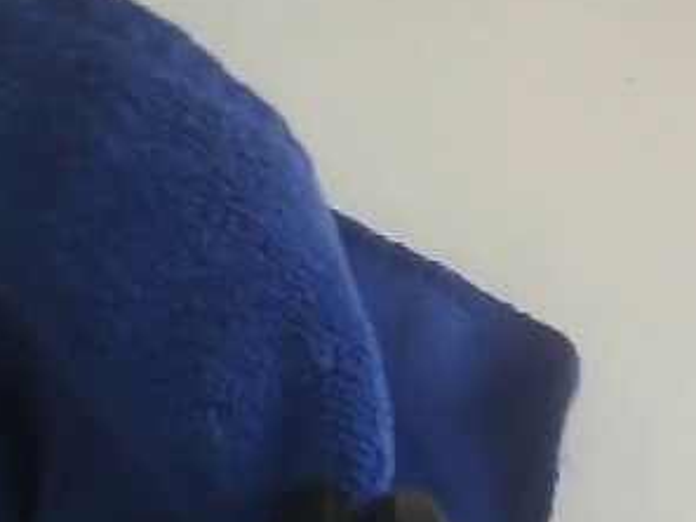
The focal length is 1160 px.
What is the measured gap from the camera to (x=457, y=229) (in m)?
0.280

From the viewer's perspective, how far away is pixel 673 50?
297mm

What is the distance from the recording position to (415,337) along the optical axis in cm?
26.9

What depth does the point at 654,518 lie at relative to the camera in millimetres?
265

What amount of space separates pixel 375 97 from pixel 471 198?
3.5cm

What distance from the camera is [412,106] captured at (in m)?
0.288

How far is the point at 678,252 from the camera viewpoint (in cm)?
28.2

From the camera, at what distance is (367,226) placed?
0.914ft

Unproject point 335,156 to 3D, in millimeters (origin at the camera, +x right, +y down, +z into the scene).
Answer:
(-3, -26, 283)

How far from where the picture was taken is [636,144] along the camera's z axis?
289mm

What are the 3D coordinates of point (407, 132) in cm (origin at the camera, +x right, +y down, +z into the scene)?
(1.5, -3.2, 28.6)

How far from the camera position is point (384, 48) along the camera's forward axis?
0.292 m

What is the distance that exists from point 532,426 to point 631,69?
96 mm

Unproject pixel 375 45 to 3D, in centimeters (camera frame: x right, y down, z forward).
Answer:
(0.7, -5.4, 29.2)

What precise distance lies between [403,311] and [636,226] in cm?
6.2
